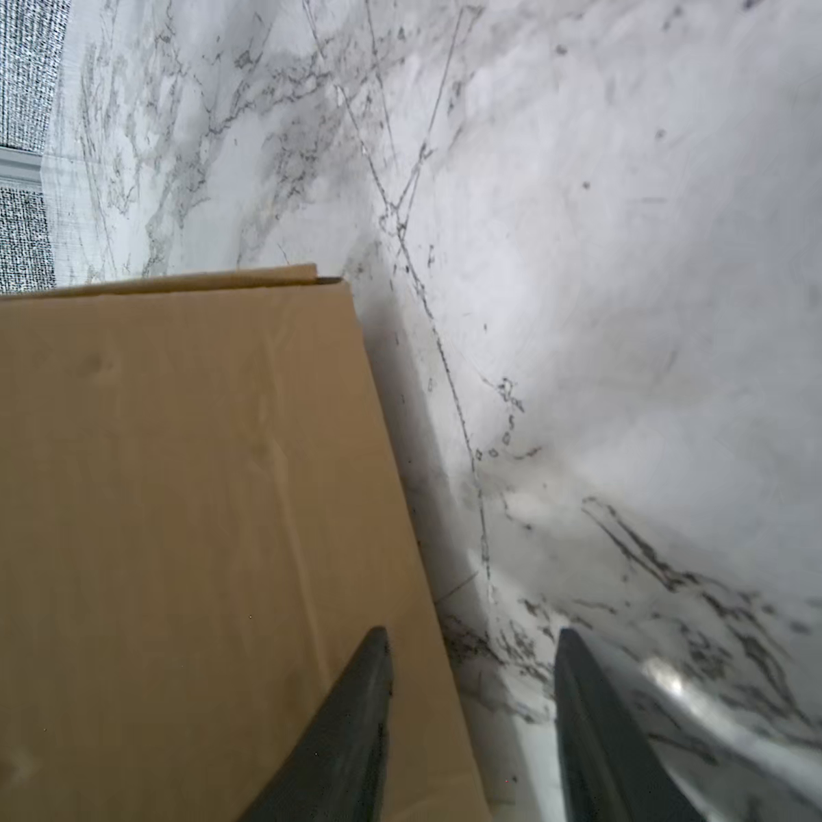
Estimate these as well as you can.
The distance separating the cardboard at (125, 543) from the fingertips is seventy millimetres.
